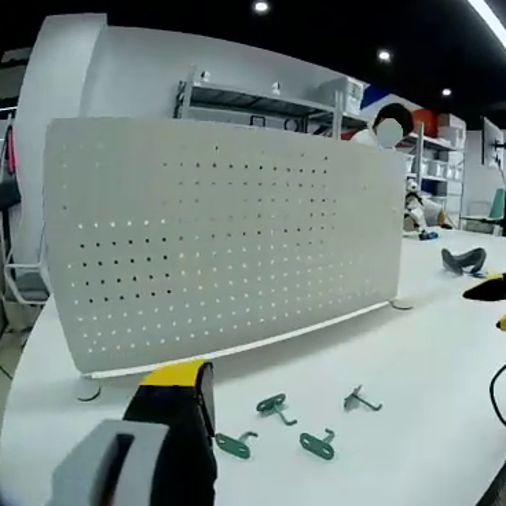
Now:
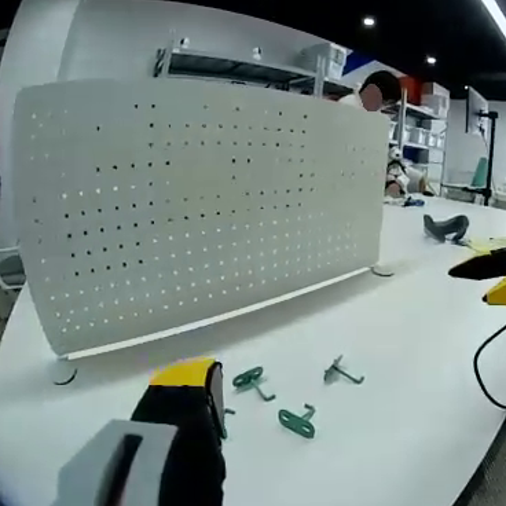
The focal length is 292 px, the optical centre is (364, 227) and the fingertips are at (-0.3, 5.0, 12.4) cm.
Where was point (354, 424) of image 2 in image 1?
[372, 449]
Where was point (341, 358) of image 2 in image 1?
[361, 387]
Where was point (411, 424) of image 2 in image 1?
[426, 449]
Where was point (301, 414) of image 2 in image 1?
[322, 437]
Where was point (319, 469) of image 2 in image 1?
[338, 488]
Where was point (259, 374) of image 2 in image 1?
[281, 401]
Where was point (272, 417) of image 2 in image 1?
[294, 440]
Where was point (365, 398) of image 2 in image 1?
[383, 425]
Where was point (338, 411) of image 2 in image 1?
[358, 437]
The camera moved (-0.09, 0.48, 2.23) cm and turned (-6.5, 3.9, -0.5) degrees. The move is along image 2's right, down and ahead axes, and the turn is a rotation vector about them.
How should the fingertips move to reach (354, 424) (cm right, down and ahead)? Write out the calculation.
In image 1: (372, 449)
Lens distortion: too large to triangulate
Estimated depth ~ 26.3 cm
Right of the camera ~ -1.2 cm
Down from the camera ~ 21.3 cm
Offset = (right, down, depth) - fingertips = (-1.2, 21.3, 26.3) - (-0.3, 5.0, 12.4) = (-0.9, 16.3, 13.9) cm
Is that point where the fingertips would close? no
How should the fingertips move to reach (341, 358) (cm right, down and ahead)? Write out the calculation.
In image 1: (361, 387)
Lens distortion: too large to triangulate
Estimated depth ~ 35.3 cm
Right of the camera ~ -3.0 cm
Down from the camera ~ 17.1 cm
Offset = (right, down, depth) - fingertips = (-3.0, 17.1, 35.3) - (-0.3, 5.0, 12.4) = (-2.7, 12.1, 22.9) cm
Is that point where the fingertips would close? no
